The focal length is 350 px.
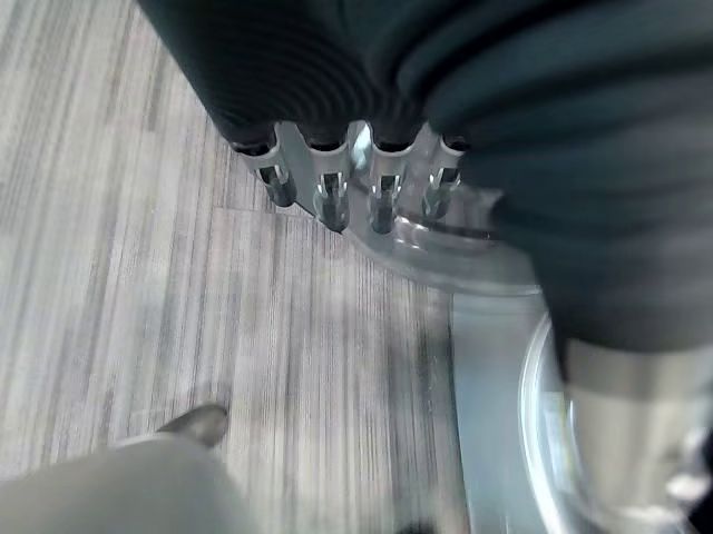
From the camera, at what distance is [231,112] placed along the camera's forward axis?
78 millimetres

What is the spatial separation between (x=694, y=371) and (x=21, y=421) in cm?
68.7

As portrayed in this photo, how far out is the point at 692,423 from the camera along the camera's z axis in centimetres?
10.2

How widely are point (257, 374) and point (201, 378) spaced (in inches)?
3.25

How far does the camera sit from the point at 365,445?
0.562 metres

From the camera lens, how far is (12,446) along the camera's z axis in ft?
1.517

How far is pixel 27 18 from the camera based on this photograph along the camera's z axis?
540 mm

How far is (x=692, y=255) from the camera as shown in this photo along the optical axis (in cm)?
5.1

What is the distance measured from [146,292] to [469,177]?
0.589 meters

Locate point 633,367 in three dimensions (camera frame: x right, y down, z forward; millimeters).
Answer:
(53, 16, 69)

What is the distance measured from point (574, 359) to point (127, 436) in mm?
601

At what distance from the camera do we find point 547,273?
0.069 metres

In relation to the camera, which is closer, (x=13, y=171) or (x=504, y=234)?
(x=504, y=234)

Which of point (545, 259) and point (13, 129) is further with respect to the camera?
point (13, 129)

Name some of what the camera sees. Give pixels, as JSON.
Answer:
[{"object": "grey plank floor", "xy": [135, 279]}]

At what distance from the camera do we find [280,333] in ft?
1.853

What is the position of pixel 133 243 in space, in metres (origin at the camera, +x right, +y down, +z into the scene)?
(-0.360, -0.070, 0.542)
